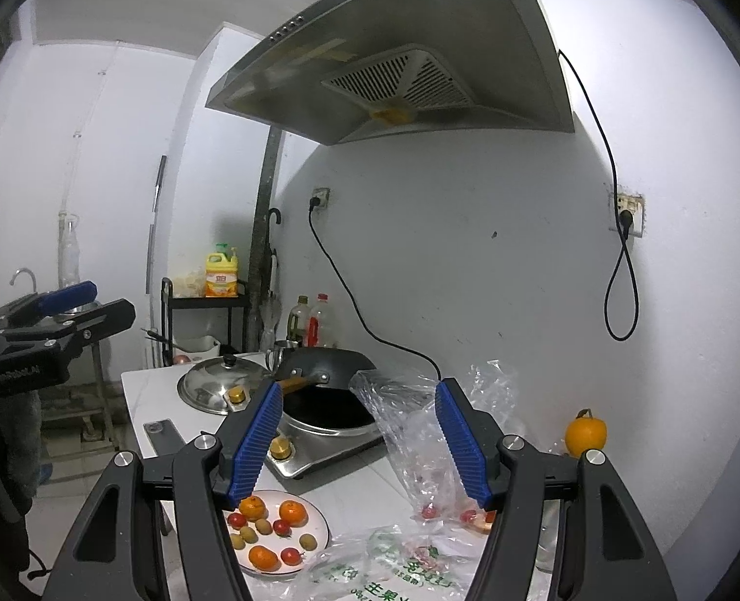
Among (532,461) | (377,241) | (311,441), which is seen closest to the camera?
(532,461)

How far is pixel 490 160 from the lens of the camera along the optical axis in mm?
675

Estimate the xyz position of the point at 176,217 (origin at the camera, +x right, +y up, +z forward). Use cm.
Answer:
(-82.8, 36.3, 106.3)

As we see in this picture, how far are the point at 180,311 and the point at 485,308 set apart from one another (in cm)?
126.7

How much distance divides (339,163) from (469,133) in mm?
511

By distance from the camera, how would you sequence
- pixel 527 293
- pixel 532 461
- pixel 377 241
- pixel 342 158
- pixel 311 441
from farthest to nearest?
pixel 342 158
pixel 377 241
pixel 527 293
pixel 311 441
pixel 532 461

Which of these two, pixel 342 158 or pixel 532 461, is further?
pixel 342 158

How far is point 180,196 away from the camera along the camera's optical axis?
1.052 m

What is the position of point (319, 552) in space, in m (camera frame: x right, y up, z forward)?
(-0.068, -0.356, 0.307)

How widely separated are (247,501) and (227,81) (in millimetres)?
929

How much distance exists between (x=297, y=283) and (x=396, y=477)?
851 millimetres

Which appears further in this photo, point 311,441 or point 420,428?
point 311,441

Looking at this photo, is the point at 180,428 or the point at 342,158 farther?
the point at 342,158

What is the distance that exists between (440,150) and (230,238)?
97.2cm

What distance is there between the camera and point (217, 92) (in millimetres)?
600

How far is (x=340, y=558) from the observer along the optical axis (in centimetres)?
32.2

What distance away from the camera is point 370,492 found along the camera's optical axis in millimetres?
498

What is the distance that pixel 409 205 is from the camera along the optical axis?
846mm

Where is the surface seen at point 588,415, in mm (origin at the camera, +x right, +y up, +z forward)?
(463, -239, 474)

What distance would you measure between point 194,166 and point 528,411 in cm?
150.3

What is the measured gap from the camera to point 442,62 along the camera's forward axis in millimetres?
483

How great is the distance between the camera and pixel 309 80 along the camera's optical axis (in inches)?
24.19

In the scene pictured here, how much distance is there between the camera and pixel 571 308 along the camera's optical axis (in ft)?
1.862
